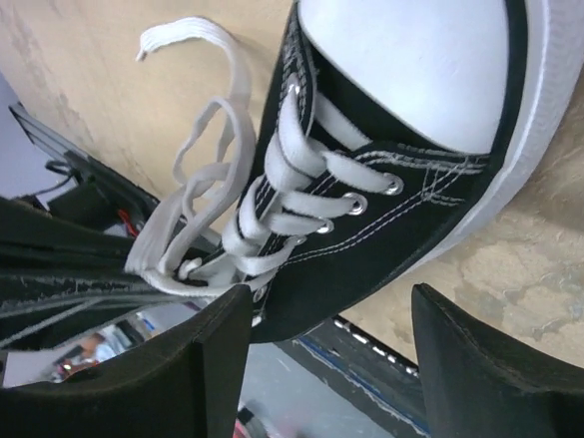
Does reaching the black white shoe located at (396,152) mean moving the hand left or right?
right

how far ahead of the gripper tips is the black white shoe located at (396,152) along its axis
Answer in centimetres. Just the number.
2

